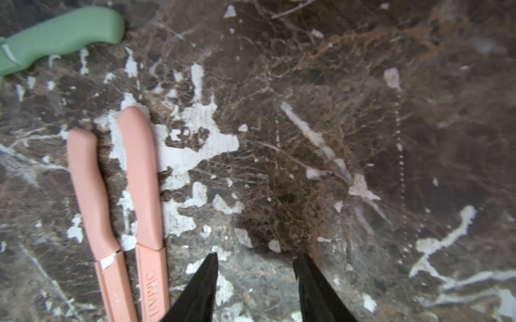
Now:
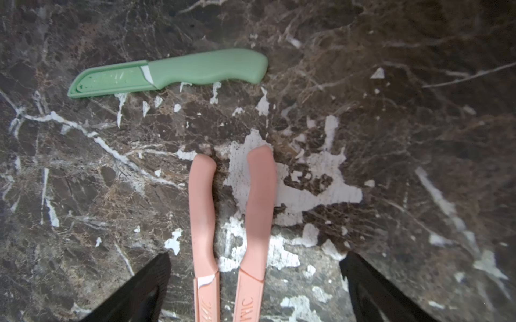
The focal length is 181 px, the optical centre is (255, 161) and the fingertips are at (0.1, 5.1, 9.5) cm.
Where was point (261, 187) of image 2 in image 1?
[135, 151]
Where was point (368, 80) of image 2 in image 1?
[222, 20]
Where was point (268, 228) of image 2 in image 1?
[156, 194]
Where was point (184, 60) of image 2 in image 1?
[38, 30]
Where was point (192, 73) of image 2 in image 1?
[49, 43]
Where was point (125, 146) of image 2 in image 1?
[9, 137]
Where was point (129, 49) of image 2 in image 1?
out of view
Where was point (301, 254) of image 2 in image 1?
[195, 215]
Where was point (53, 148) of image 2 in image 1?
out of view
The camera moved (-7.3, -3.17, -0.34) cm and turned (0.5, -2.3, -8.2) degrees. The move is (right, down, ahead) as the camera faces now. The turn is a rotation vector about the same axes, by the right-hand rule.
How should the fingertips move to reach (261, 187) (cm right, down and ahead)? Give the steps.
In image 1: (135, 151)
Lens distortion: small
Corrected for the turn = (135, 151) rotated by (-0.5, 2.3, 8.2) degrees = (148, 137)
Shift in x = 148 − 261 = -113 px
Pixels from centre = 148 − 255 = -107 px
Depth = (focal length × move right − pixels from centre × move ahead) / shift = (181 × (-7.3) − (-107) × (-0.34)) / (-113) = (-1321.3 − 36.38) / (-113) = -1357.68 / (-113) = 12.0 cm
Right of the camera = (x − centre x) × depth / focal length = (261 − 255) × 12.0 / 181 = 0.4 cm
Down from the camera = (y − centre y) × depth / focal length = (187 − 161) × 12.0 / 181 = 1.7 cm
Offset = (right, down, depth) − fingertips = (0.4, 1.7, 12.0) − (0.1, 5.1, 9.5) = (0.3, -3.4, 2.5) cm
Would closing now pinch that exact spot? no
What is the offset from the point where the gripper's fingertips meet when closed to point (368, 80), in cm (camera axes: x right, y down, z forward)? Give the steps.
In image 1: (222, 20)
Lens distortion: small
Corrected for the turn = (222, 20) rotated by (-0.5, 2.3, 8.2) degrees = (250, 20)
Shift in x = 250 − 368 = -118 px
Pixels from centre = 250 − 255 = -5 px
Depth = (focal length × move right − pixels from centre × move ahead) / shift = (181 × (-7.3) − (-5) × (-0.34)) / (-118) = (-1321.3 − 1.7) / (-118) = -1323 / (-118) = 11.2 cm
Right of the camera ≈ 7.0 cm
Down from the camera ≈ -4.7 cm
Offset = (right, down, depth) − fingertips = (7.0, -4.7, 11.2) − (0.1, 5.1, 9.5) = (6.9, -9.8, 1.7) cm
Would closing now pinch that exact spot? no
